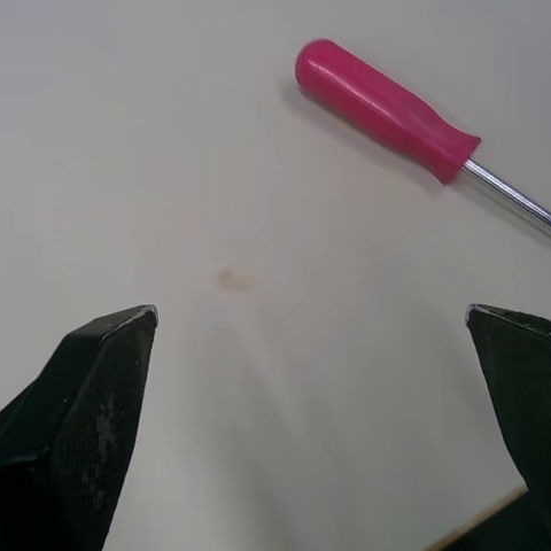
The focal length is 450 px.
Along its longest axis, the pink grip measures 8 centimetres.
